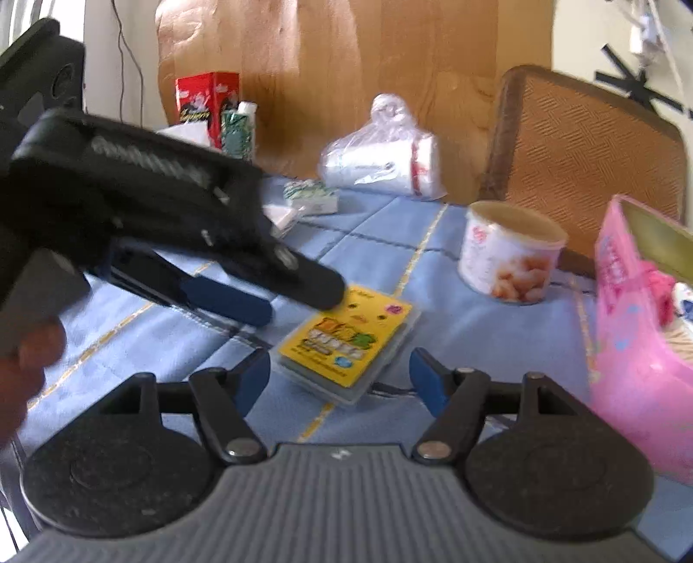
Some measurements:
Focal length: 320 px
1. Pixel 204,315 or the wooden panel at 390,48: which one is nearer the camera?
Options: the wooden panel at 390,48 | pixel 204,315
pixel 204,315
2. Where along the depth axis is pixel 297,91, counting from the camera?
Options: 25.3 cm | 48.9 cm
48.9 cm
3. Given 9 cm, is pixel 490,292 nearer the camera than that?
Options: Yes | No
No
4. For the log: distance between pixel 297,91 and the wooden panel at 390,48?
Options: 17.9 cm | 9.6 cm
17.9 cm
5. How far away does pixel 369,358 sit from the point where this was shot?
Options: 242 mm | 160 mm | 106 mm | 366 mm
160 mm
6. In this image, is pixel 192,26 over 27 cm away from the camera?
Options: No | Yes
Yes
